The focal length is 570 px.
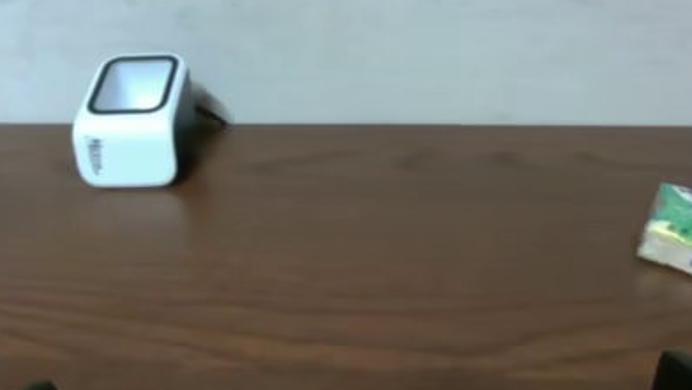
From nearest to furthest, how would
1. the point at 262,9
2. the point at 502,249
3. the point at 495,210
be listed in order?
the point at 502,249
the point at 495,210
the point at 262,9

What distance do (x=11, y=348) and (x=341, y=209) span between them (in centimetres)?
25.2

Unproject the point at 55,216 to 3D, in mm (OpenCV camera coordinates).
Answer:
(-242, 18, 473)

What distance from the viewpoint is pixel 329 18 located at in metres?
0.57

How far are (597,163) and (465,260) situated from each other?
20.7cm

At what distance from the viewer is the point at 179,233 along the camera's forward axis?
1.465 feet

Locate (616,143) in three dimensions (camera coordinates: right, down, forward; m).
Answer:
(0.268, -0.051, 0.566)

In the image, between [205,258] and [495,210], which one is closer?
[205,258]

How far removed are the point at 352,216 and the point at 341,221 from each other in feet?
0.04

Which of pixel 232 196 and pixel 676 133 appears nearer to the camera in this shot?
pixel 232 196

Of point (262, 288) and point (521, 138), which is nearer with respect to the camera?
point (262, 288)

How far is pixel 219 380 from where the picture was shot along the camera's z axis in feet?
1.03

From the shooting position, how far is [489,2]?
553mm

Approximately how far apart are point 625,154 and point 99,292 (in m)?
0.47

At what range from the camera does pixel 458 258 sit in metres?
0.41

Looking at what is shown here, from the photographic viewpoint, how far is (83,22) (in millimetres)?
594

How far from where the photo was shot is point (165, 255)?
1.379ft

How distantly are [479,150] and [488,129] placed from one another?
0.05 metres

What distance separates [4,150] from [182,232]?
27.9 cm

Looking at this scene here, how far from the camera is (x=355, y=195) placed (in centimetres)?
48.9

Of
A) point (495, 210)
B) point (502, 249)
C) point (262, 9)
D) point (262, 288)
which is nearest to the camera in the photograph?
point (262, 288)

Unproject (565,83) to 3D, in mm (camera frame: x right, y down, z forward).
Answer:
(224, -113, 586)

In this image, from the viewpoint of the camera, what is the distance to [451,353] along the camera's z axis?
1.074ft
